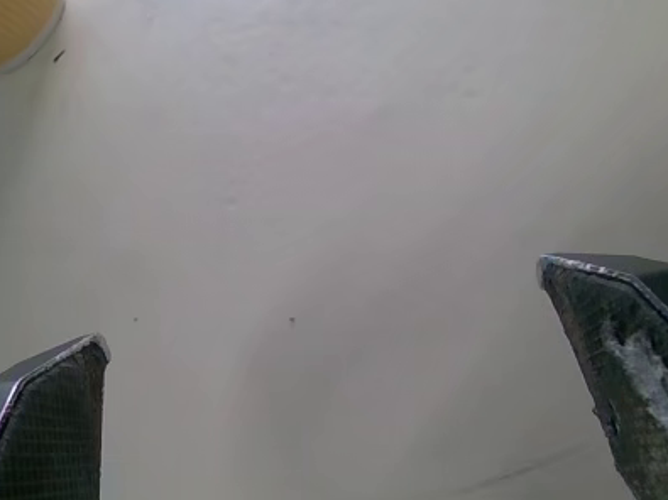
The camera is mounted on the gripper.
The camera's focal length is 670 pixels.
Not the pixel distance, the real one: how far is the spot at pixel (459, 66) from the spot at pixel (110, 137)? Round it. 12 centimeters or so.
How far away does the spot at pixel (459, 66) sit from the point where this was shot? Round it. 18 centimeters or so.
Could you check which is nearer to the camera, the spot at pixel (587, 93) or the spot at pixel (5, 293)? The spot at pixel (587, 93).
